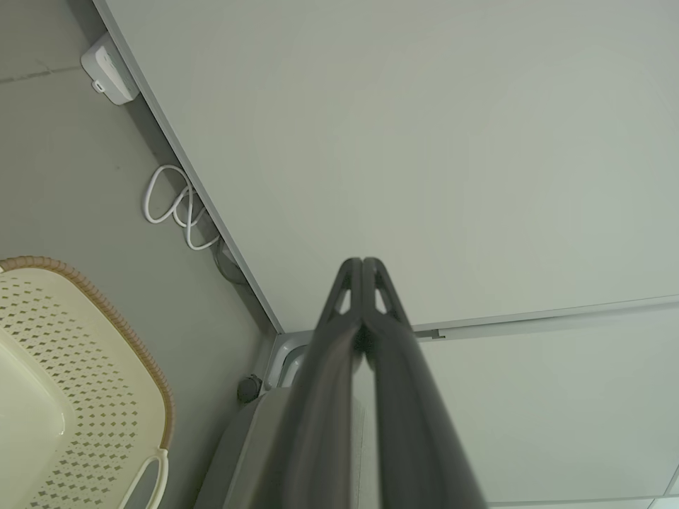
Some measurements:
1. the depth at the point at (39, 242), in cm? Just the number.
49.1
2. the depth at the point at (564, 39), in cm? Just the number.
47.0
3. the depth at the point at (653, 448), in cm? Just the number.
106.5
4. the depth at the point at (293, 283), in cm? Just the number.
84.9
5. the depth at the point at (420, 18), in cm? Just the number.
48.7
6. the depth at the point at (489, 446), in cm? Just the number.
118.4
